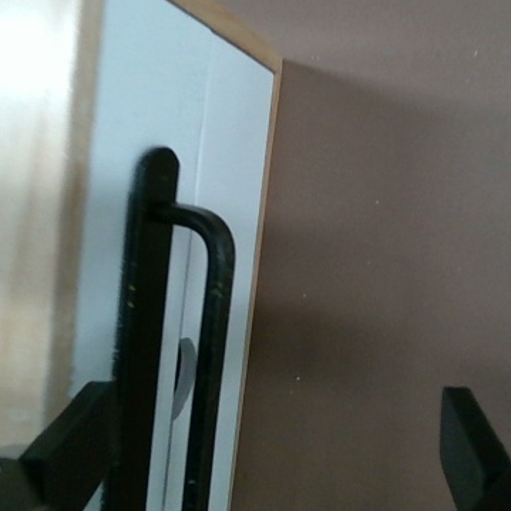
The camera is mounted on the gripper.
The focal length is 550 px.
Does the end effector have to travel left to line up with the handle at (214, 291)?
Yes.

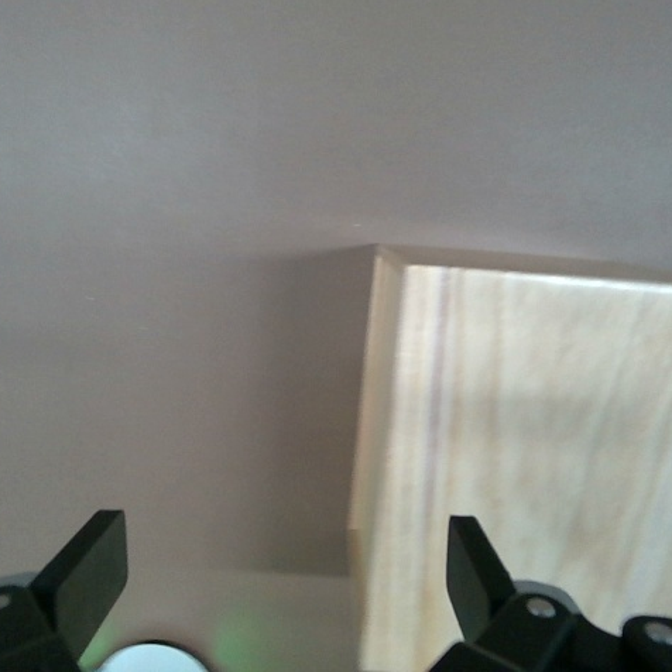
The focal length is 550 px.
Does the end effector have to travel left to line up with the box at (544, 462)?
No.

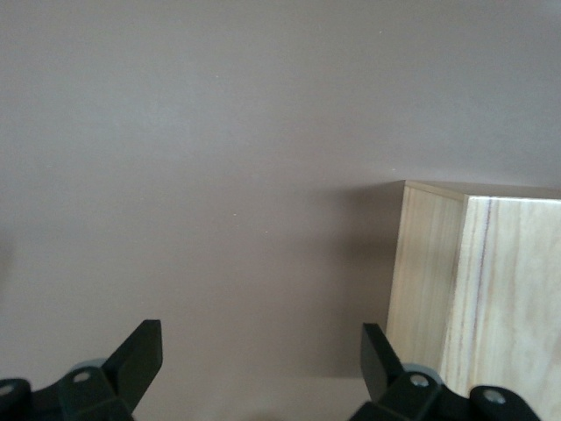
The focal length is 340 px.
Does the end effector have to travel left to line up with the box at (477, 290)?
No.

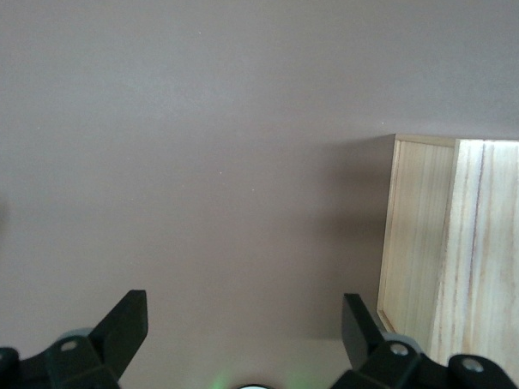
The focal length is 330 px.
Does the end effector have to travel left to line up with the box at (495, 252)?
No.

